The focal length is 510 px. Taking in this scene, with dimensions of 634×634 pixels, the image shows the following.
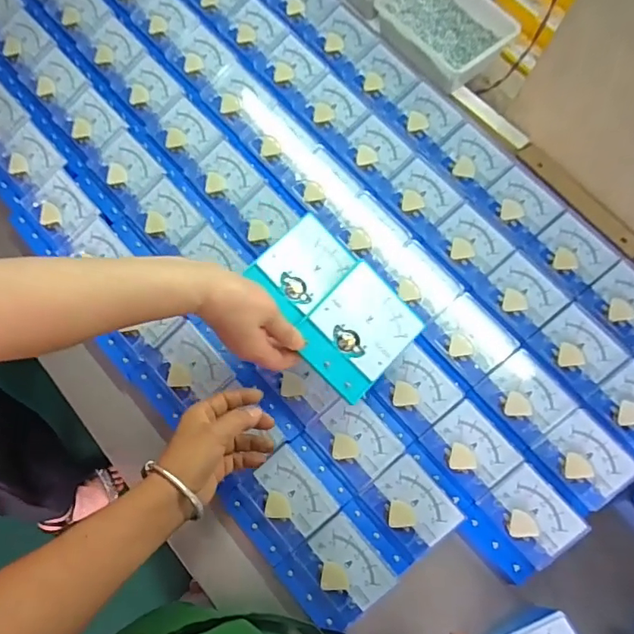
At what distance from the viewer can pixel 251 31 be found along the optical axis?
0.798 m

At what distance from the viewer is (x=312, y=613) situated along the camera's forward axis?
1.573 feet

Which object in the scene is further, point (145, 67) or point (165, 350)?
point (145, 67)

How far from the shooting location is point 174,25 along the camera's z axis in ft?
2.579

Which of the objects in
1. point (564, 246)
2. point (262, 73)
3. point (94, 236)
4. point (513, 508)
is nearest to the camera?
point (513, 508)

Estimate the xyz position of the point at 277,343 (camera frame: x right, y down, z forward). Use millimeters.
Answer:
(-41, 29, 496)

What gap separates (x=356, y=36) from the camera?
2.650 ft

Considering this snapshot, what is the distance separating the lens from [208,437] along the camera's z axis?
1.333ft

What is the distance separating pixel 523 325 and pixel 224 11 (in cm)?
62.0

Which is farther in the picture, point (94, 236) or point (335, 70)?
point (335, 70)

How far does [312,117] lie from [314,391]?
15.65 inches

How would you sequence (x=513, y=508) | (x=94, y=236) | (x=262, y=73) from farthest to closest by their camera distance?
(x=262, y=73) > (x=94, y=236) > (x=513, y=508)

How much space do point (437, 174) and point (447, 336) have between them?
0.753 feet

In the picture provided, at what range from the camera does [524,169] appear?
72.2cm

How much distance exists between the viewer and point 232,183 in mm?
679

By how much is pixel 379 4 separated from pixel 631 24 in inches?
12.61

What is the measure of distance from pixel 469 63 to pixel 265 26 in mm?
292

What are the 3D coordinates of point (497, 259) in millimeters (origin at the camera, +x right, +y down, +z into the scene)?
(219, -64, 667)

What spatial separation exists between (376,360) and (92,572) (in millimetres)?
322

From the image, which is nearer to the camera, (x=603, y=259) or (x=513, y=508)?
(x=513, y=508)

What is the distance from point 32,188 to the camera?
646 mm

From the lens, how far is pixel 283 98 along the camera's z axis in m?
0.761

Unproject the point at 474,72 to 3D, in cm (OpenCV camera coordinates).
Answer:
(21.3, -33.0, 78.8)
